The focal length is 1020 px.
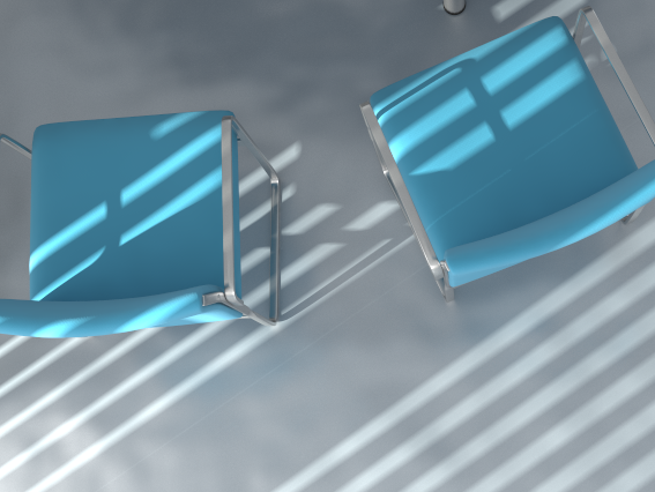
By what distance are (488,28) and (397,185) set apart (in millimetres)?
817

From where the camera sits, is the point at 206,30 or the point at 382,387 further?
the point at 206,30

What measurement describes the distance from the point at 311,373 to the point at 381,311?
0.77 ft

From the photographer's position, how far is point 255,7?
283cm

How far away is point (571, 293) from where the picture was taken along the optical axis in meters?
2.55

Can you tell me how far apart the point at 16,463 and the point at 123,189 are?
82 centimetres

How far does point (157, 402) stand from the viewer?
265 centimetres

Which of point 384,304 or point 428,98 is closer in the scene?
point 428,98

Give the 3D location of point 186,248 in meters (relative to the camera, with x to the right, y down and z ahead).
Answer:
(-0.31, 0.01, 2.30)

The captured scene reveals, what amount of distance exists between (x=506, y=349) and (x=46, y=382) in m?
1.18

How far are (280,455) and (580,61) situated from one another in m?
1.20

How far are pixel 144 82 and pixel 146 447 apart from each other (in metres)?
0.97

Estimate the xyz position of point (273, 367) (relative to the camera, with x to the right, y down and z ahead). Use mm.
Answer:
(-136, 306, 2625)

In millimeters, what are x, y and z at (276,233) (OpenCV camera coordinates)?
(-132, -32, 2683)

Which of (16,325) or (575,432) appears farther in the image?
(575,432)

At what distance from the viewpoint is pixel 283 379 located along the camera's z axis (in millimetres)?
2617

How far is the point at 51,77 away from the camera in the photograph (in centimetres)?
287

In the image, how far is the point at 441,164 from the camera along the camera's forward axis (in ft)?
7.37

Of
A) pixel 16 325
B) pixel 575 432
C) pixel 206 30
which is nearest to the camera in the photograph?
pixel 16 325

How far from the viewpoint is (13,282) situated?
277cm

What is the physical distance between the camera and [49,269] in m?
2.34

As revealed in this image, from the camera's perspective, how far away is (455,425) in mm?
2533

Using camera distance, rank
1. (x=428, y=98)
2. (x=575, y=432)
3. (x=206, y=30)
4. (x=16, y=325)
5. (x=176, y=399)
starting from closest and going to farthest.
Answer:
(x=16, y=325) < (x=428, y=98) < (x=575, y=432) < (x=176, y=399) < (x=206, y=30)
